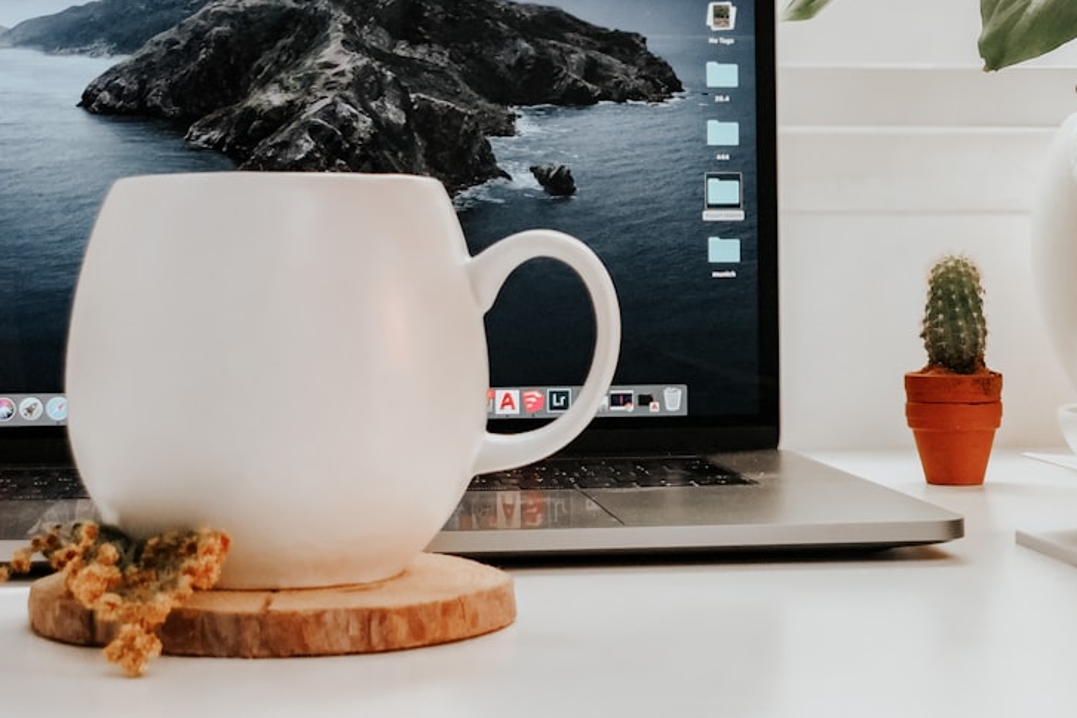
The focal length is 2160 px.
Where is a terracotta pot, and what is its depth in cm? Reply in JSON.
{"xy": [954, 423], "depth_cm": 78.4}
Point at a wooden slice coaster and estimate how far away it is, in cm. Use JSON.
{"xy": [309, 616], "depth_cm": 48.6}
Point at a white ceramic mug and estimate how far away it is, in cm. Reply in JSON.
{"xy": [297, 368], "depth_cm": 48.7}
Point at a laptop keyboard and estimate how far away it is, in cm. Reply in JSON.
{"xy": [503, 479], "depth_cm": 71.5}
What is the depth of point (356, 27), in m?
0.839
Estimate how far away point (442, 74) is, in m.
0.836
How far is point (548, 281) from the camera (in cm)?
81.9
